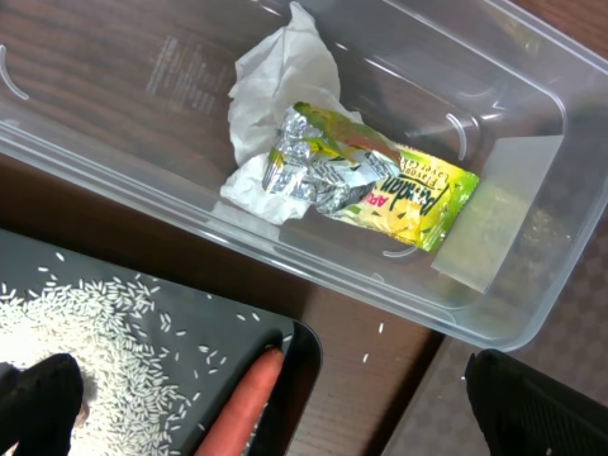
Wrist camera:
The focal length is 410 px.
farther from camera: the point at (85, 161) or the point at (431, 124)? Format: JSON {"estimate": "point at (431, 124)"}
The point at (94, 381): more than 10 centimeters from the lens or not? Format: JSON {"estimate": true}
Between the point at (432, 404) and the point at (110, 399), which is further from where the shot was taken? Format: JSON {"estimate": "point at (432, 404)"}
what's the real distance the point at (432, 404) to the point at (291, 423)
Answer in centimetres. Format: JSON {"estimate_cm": 11.0}
